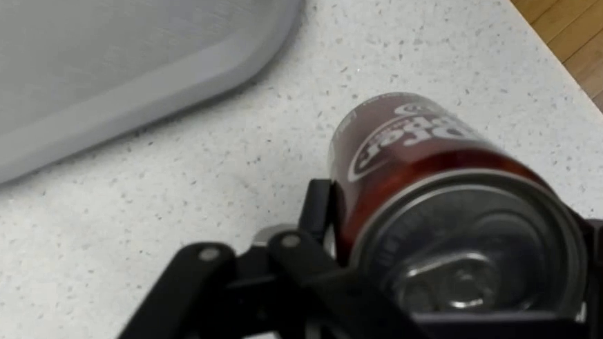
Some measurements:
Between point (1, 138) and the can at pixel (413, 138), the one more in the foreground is the can at pixel (413, 138).
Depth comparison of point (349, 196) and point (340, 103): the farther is point (340, 103).
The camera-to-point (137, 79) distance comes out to 25.4 cm.
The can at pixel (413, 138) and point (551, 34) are 101.7 cm apart.
